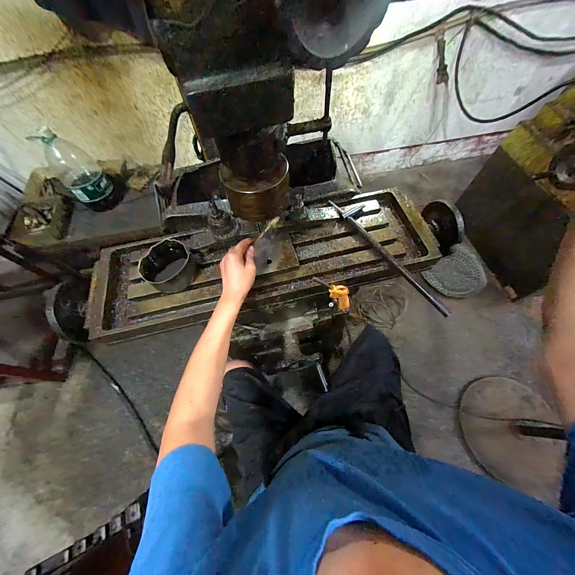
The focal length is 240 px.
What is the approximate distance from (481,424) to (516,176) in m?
1.267

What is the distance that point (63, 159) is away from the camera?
3.569 ft

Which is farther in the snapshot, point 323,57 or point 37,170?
point 37,170

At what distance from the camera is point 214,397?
0.373m

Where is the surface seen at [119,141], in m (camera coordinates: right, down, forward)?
(-0.967, -0.840, 1.400)

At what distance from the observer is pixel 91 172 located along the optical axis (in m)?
1.193

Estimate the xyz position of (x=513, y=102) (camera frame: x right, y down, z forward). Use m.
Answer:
(1.446, -1.187, 1.558)

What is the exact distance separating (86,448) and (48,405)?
0.320 m

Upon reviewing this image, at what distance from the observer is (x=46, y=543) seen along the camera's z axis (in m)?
1.130

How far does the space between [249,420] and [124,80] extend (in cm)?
161.5

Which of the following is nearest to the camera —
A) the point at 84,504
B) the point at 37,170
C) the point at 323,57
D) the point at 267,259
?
the point at 323,57

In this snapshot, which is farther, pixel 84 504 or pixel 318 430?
pixel 84 504

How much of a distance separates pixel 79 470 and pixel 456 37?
9.595 feet

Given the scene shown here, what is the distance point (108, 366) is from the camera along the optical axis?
1284 millimetres

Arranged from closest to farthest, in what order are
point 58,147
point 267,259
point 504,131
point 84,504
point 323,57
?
point 323,57 → point 267,259 → point 58,147 → point 84,504 → point 504,131

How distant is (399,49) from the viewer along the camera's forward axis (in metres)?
1.288

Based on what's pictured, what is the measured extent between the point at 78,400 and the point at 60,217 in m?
0.976

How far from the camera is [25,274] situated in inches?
71.64

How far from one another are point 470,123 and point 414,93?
2.051ft

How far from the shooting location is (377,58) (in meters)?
1.294

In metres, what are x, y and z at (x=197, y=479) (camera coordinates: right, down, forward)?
(-0.095, 0.203, 0.257)

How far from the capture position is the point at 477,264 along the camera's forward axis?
149.0 cm
